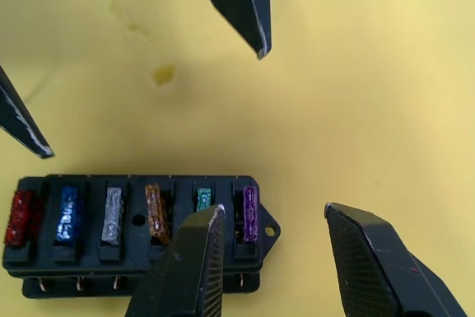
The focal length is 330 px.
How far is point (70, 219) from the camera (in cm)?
12.0
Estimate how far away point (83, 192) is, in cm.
12.6
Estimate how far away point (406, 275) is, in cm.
6.3
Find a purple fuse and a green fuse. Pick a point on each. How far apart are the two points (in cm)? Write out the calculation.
Purple fuse: at (249, 190), depth ~ 12.9 cm
Green fuse: at (203, 193), depth ~ 12.7 cm
Difference across the image ~ 1.8 cm
Depth difference = 12.9 - 12.7 = 0.2 cm
Distance = sqrt(difference across the image**2 + depth difference**2) = sqrt(1.8**2 + 0.2**2) = 1.8 cm
